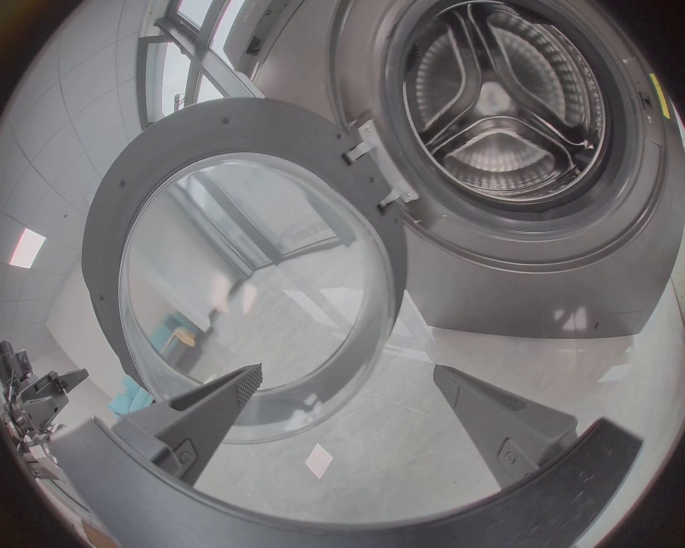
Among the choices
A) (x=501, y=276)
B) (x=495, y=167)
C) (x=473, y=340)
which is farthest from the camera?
(x=473, y=340)

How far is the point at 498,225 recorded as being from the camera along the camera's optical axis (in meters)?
0.208

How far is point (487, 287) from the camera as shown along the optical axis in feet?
0.947

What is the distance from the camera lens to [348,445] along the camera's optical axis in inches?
15.39

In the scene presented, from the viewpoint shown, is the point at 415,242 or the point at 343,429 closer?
the point at 415,242

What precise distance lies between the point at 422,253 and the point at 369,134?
0.713ft

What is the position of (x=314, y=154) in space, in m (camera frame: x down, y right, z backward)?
(-0.138, -0.032, -0.191)

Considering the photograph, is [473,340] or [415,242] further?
[473,340]

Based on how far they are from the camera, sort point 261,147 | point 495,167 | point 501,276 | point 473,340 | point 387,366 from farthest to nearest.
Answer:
point 387,366 > point 473,340 > point 495,167 > point 501,276 > point 261,147

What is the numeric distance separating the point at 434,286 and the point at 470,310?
0.106m

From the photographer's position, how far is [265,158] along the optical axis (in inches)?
6.74

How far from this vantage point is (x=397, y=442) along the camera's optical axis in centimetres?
33.6

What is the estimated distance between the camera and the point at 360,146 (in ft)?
0.689

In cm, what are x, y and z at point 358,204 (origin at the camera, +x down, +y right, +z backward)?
(-8.7, 2.0, -22.4)

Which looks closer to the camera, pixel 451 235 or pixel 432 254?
pixel 451 235

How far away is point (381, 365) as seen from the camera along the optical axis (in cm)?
53.4

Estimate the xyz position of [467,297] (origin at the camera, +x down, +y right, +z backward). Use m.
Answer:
(0.047, 0.258, -0.337)

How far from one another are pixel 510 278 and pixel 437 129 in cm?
39.6

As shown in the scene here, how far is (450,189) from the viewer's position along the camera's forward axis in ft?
0.769

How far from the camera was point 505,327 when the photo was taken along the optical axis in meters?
0.330

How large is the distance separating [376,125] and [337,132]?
2.21 inches

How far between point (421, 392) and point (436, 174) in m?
0.480

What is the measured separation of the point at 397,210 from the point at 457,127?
0.345 meters
